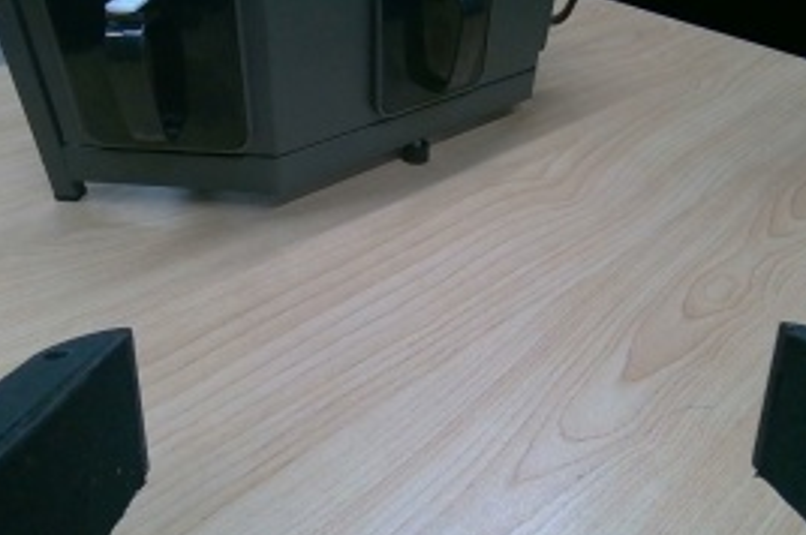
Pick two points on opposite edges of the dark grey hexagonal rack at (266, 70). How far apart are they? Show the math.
True span ≈ 33.7 cm
Edge pixels: (13, 75), (533, 75)
Span in pixels = 533 − 13 = 520 px
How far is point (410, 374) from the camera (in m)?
0.29
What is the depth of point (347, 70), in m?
0.36
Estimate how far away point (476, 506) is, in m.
0.24
